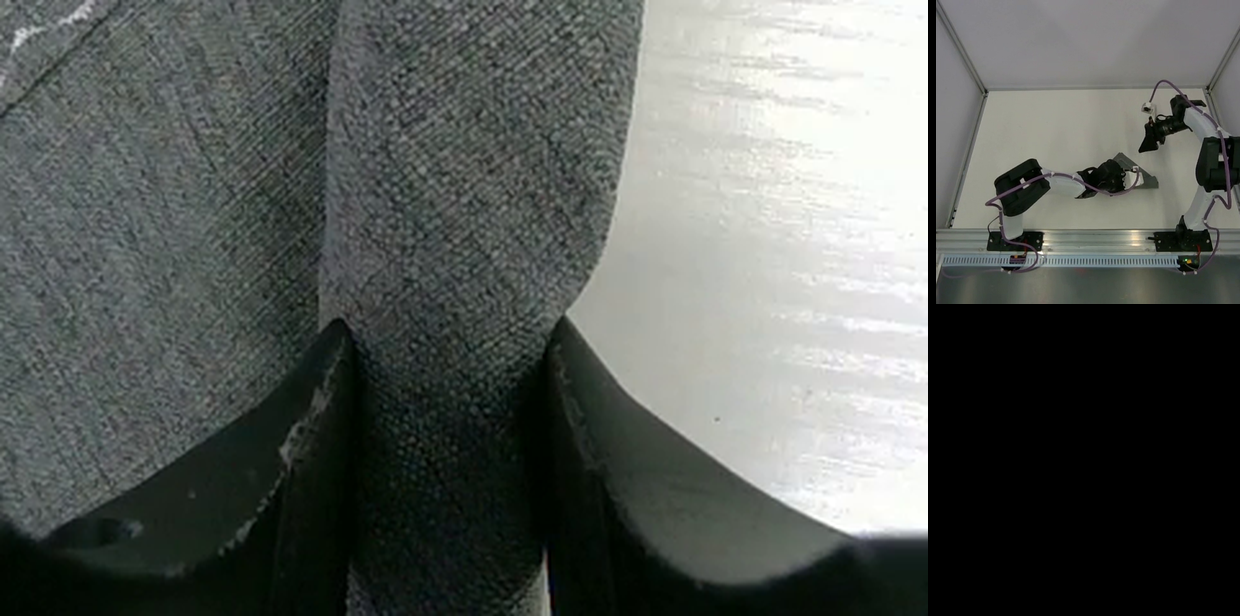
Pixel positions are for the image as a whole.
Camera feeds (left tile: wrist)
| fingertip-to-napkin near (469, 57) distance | 1.8 inches. |
